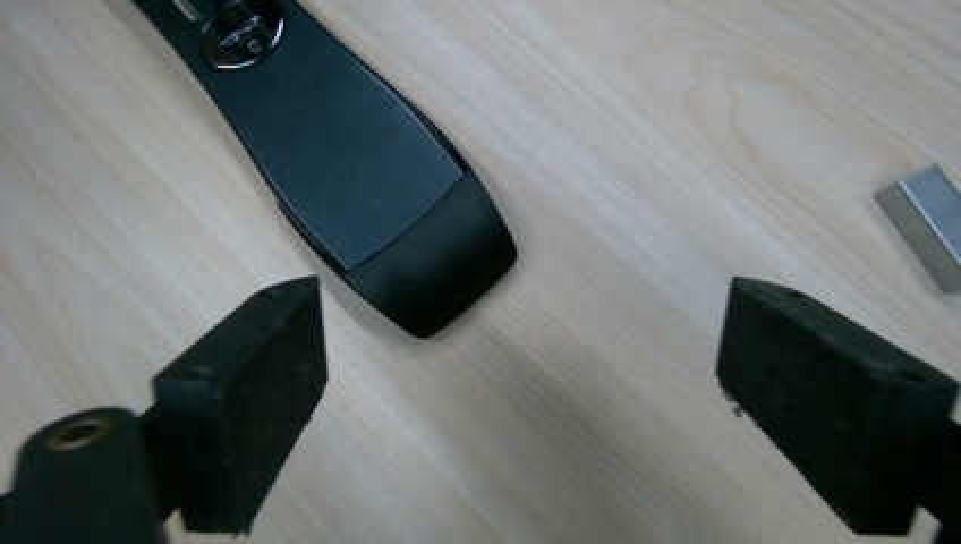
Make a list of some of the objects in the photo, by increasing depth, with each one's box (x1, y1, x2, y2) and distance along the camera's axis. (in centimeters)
silver metal block: [875, 165, 961, 292], 13.4 cm
black remote control: [134, 0, 517, 338], 13.8 cm

